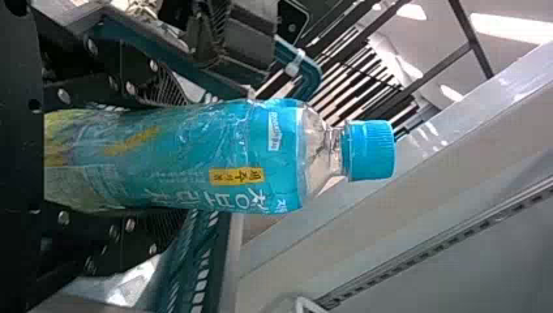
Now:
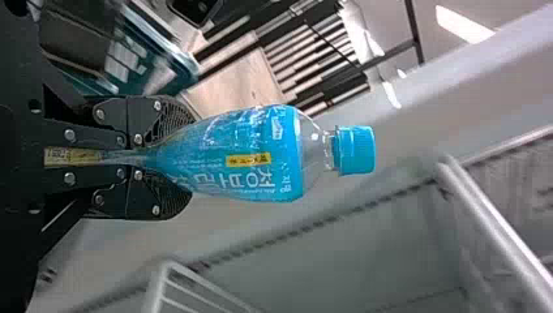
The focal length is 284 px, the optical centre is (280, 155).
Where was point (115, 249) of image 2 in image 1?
[242, 290]
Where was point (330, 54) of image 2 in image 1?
[367, 84]
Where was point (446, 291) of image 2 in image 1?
out of view
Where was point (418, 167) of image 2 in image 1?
out of view
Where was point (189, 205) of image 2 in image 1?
[321, 229]
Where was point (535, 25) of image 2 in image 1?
out of view
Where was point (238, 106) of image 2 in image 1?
hidden
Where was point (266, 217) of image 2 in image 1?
[403, 232]
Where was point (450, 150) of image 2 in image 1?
out of view
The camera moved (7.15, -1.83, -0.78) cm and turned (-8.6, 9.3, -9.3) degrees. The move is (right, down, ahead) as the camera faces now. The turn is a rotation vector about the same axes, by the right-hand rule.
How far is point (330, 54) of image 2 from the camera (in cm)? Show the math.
Same point in image 1: (367, 84)
Lens distortion: small
Corrected for the turn = (367, 84) rotated by (8.6, -9.3, 9.3) degrees = (335, 52)
Disparity in x = 335 - 330 = 5 px, too small to triangulate
Depth by eye ≈ 342.5 cm
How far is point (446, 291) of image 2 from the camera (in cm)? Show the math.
Same point in image 1: out of view, so can't triangulate
Depth by eye ≈ 43.0 cm
